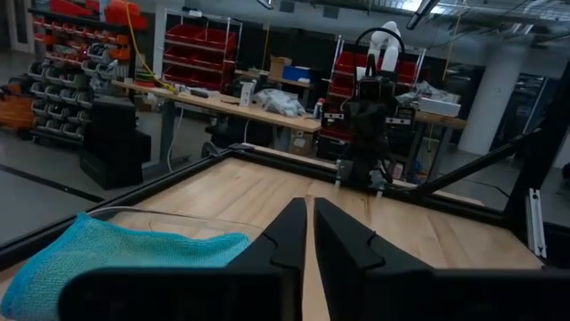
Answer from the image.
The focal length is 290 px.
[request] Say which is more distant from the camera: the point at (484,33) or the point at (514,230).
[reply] The point at (484,33)
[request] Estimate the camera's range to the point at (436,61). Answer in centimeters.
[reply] About 450 centimeters
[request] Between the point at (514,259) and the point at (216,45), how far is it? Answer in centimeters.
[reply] About 484 centimeters
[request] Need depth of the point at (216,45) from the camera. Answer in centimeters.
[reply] About 462 centimeters
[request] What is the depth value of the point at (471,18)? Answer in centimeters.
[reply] About 429 centimeters
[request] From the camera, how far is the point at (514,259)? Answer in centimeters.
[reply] About 53 centimeters
